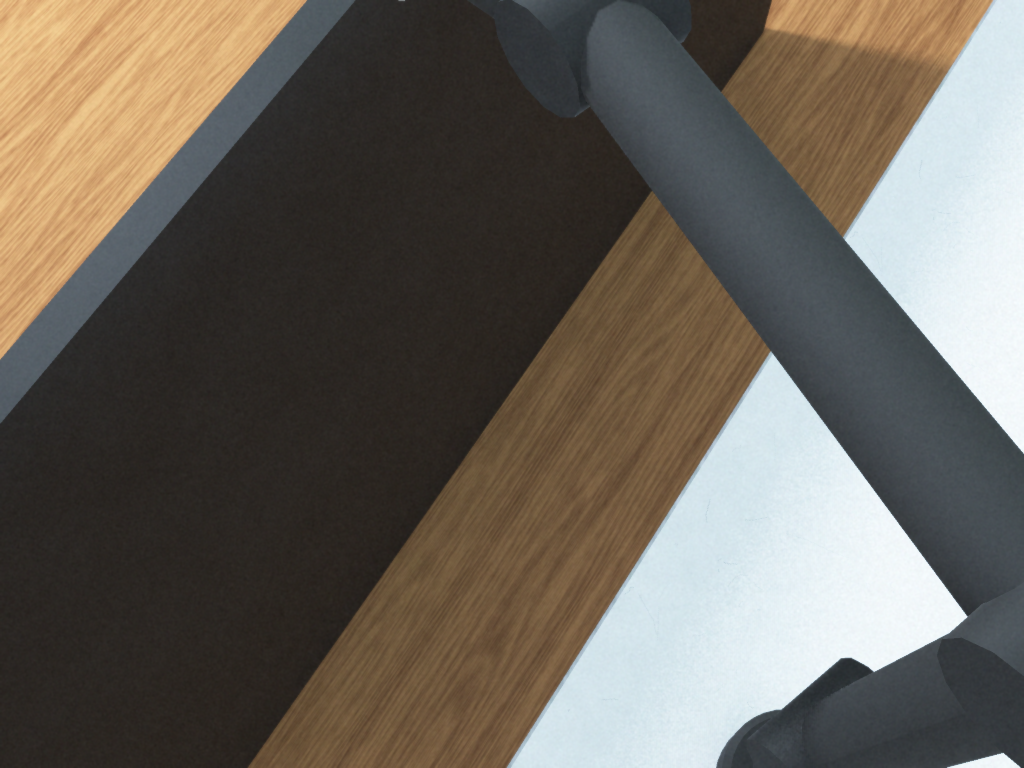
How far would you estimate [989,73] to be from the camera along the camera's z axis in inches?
36.83

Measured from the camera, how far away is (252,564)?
3.518 ft

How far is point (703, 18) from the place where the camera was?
55.85 inches

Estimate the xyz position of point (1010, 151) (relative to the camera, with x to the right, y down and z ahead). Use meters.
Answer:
(0.310, -0.145, 0.914)

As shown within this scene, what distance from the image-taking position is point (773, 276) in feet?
1.52

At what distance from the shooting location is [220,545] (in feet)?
3.24

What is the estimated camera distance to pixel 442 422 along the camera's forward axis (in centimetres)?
135.6

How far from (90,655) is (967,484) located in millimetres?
624

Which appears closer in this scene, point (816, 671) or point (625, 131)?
point (625, 131)

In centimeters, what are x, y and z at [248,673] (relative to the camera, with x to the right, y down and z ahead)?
(-22.0, 24.1, 122.3)

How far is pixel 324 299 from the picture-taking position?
2.993ft

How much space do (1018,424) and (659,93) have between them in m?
0.42

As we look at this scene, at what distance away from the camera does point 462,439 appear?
1.47 metres

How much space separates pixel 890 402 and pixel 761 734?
248 mm

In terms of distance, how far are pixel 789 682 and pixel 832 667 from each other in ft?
0.47

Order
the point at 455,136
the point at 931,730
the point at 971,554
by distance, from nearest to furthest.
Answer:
the point at 971,554, the point at 931,730, the point at 455,136

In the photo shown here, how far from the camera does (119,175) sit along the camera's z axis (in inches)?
64.90

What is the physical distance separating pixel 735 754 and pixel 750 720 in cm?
2.0

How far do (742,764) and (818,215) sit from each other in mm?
356

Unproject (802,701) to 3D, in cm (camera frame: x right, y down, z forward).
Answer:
(12.5, 13.7, 63.3)

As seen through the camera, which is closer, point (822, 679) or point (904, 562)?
point (822, 679)

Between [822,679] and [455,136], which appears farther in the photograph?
[455,136]

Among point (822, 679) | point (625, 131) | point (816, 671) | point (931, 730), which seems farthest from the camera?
point (816, 671)
